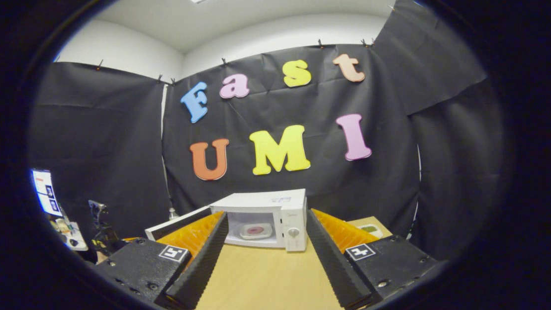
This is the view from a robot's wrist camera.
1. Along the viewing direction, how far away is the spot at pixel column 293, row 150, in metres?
0.962 metres
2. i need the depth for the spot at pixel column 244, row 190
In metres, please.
1.001 metres
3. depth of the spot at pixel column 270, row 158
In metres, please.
0.984 metres
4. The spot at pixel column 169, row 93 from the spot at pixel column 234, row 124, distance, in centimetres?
81.7 centimetres
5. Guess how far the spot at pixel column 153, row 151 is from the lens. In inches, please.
40.6 inches
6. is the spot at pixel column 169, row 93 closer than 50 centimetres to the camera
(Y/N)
N
